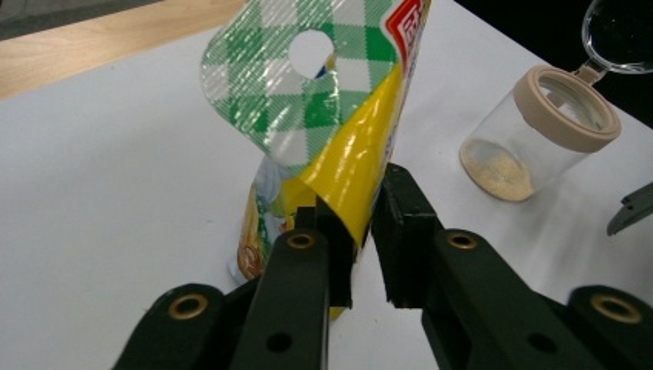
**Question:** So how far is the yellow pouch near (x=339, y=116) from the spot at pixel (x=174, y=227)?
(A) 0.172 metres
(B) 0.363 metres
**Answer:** A

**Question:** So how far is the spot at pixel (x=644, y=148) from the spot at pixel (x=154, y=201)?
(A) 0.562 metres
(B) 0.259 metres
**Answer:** A

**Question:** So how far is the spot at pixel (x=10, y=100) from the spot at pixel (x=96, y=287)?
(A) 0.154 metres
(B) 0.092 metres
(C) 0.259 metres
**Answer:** A

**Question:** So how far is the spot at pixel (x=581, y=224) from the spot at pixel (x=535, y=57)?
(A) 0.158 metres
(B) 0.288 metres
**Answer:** B

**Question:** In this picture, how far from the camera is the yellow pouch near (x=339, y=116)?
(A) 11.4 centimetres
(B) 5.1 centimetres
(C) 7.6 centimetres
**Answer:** C

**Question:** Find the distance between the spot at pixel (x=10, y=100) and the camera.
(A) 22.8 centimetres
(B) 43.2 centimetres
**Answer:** A

